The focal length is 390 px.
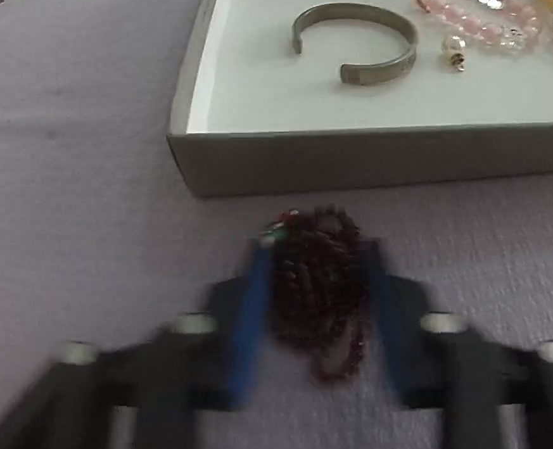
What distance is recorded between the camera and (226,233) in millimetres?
140

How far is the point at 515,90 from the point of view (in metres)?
0.16

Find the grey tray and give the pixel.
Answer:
[446,156]

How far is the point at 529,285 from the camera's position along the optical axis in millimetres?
118

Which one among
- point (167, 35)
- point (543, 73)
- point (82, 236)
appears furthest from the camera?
point (167, 35)

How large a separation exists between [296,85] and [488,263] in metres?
0.12

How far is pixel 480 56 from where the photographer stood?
0.577 feet

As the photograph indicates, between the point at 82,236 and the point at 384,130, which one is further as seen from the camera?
the point at 82,236

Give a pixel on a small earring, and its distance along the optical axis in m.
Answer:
(454, 51), 0.170 m

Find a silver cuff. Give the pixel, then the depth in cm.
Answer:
(358,48), 18.4 cm

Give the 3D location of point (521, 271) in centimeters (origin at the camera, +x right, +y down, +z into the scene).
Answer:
(8.7, 2.0, 12.1)

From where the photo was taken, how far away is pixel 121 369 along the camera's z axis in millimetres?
81

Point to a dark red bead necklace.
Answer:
[320,289]

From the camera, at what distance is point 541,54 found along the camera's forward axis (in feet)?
0.57

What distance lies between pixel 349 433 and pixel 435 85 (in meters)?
0.15

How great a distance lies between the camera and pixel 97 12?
235 mm

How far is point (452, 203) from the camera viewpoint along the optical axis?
137 mm

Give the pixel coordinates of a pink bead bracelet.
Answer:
[484, 13]

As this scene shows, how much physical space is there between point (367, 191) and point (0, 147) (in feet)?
0.63

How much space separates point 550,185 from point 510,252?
4.1 centimetres

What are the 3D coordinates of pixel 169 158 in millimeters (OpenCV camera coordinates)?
(-46, -27, 160)

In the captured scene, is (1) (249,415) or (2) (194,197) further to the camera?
(2) (194,197)
